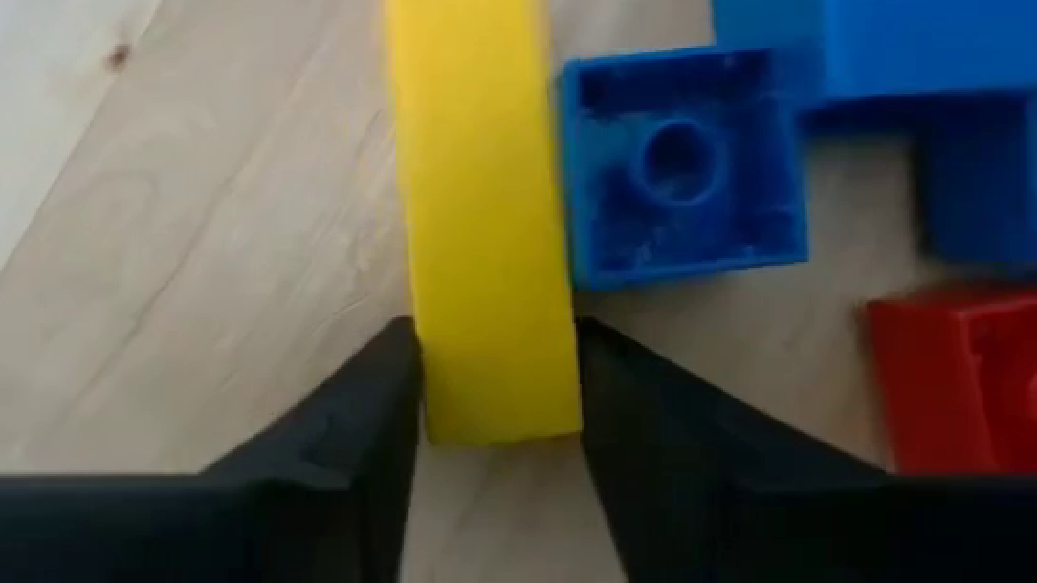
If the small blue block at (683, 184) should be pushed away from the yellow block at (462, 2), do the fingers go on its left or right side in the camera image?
Left
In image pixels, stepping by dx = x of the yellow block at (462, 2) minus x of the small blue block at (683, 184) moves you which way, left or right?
Left
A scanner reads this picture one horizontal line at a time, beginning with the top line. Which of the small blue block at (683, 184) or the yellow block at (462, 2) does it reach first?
The yellow block
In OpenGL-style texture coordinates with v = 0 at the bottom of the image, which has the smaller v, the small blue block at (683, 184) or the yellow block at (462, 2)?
The small blue block
